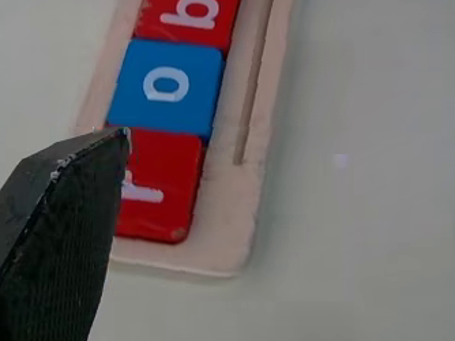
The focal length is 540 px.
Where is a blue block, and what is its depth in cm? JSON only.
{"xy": [168, 83], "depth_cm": 17.0}
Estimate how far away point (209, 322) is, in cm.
14.9
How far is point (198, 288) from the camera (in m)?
0.15
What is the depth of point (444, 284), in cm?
15.4
